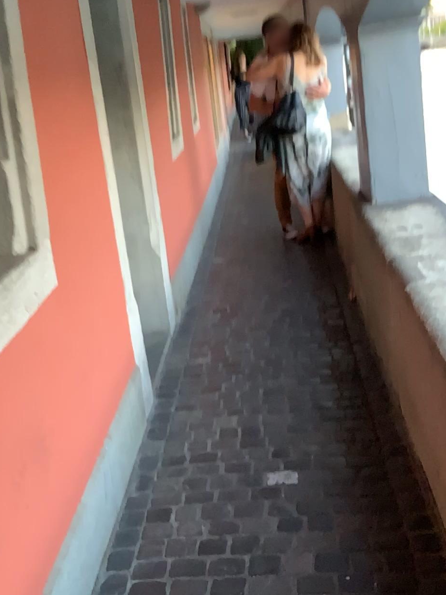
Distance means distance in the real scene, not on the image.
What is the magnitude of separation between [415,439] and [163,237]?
7.54 feet

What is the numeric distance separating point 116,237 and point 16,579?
164 centimetres

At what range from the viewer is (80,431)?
7.67 feet

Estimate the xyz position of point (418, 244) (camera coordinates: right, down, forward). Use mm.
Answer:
(761, -205, 2985)

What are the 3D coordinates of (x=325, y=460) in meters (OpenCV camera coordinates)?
(0.36, 0.58, 2.73)

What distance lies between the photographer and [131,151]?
3.86 meters

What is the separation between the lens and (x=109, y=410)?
267 cm

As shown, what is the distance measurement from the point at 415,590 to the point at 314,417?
109 cm

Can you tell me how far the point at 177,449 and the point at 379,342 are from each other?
1000 mm

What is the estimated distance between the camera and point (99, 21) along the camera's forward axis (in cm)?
340

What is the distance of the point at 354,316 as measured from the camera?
4.12 m

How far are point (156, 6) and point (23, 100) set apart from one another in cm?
284

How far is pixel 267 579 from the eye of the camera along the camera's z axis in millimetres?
2126

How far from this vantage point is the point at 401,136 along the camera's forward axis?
3.84 m

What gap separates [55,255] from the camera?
2.30m

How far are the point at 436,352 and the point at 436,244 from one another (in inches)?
38.8

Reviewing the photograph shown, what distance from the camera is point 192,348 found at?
13.0 feet

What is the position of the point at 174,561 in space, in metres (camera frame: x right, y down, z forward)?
(-0.14, 0.77, 2.26)
